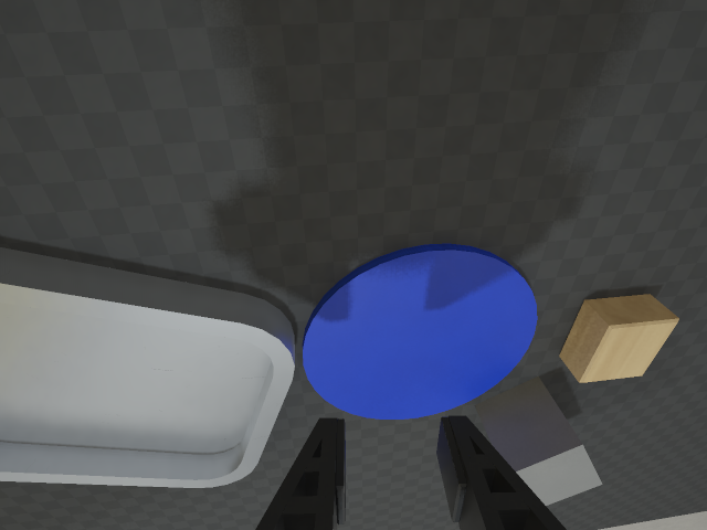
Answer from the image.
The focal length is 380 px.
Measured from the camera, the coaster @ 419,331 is 142 mm away.
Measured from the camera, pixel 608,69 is 100 mm away.
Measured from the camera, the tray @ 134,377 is 137 mm away.
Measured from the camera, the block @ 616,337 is 140 mm away.
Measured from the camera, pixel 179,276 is 119 mm away.
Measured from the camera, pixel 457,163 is 110 mm away.
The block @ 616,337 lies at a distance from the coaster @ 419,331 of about 72 mm.
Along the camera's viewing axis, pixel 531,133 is 107 mm out.
